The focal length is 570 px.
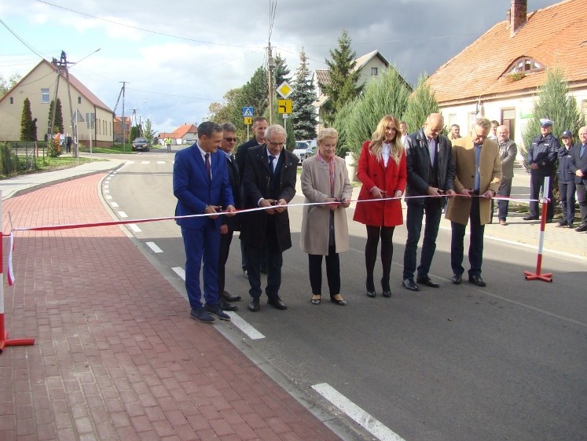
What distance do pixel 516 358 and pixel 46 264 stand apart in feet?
20.6

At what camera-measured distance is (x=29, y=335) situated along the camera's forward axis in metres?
5.09

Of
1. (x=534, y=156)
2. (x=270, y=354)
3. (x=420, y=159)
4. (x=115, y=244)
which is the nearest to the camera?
(x=270, y=354)

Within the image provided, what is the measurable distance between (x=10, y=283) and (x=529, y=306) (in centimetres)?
531

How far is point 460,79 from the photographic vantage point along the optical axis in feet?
113

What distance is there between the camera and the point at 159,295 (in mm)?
6632

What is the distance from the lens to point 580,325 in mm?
5735

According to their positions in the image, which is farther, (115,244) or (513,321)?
(115,244)

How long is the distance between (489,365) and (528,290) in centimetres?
274

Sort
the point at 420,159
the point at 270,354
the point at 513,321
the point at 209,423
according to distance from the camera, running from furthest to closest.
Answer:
the point at 420,159 → the point at 513,321 → the point at 270,354 → the point at 209,423

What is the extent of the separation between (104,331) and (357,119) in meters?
16.6

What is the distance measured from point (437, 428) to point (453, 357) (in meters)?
1.30

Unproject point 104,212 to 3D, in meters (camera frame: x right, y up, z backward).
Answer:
(-4.68, 0.19, -14.07)

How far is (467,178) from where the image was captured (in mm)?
7471

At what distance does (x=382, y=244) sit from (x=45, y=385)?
4162 millimetres

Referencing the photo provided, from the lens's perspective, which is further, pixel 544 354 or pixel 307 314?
pixel 307 314

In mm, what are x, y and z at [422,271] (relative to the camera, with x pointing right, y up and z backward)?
(1670, -662, -7348)

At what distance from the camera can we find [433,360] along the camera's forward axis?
190 inches

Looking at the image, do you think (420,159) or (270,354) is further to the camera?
(420,159)

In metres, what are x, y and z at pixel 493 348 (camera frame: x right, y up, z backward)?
(1.81, -1.15, -5.10)

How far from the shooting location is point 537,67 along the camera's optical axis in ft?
92.3

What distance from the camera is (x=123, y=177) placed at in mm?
27555

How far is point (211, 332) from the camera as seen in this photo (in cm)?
538
